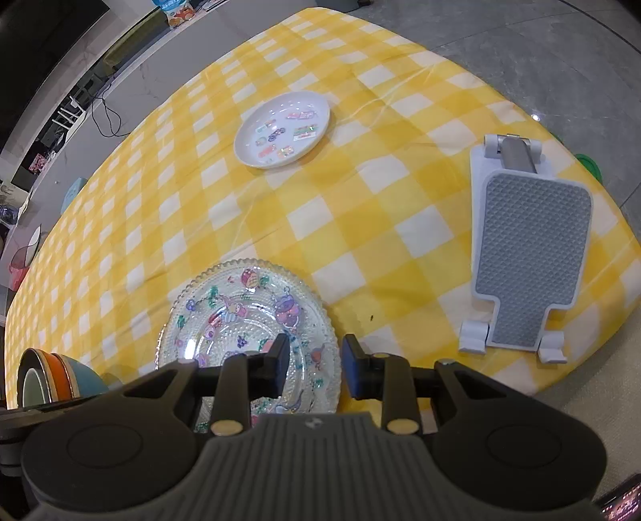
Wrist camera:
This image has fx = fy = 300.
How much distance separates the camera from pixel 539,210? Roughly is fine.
About 0.11 meters

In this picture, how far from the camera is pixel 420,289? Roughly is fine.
About 0.17 meters

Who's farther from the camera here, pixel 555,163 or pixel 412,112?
Pixel 412,112

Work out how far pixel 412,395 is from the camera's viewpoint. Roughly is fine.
About 0.07 meters

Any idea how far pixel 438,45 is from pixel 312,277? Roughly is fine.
About 1.09 meters

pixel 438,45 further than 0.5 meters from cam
Yes

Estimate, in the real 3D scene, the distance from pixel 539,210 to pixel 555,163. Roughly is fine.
About 0.10 meters

